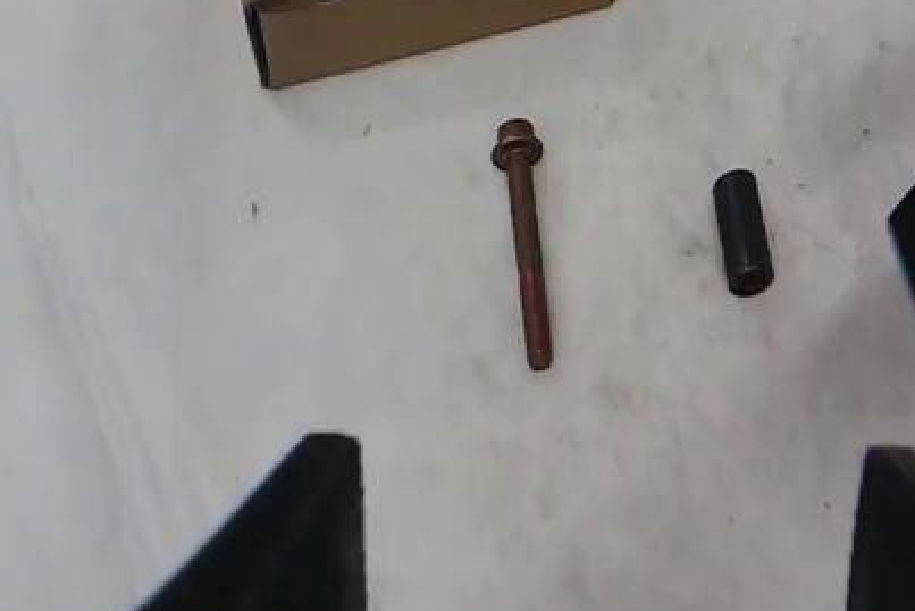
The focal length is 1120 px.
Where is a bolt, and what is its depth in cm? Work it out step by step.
Position in the image: (530, 255)
Endpoints: (514, 119), (527, 361)
Apparent size = sqrt((527 - 514)^2 + (361 - 119)^2) = 242 px
Physical size ≈ 7.9 cm
Distance from the camera = focal length * physical size / apparent size = 1120 * 7.9 / 242 = 36.6 cm
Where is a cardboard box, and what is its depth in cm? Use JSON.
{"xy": [441, 17], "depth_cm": 36.9}
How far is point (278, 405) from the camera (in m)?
0.332
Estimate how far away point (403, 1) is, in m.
0.351
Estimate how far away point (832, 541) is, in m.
0.337
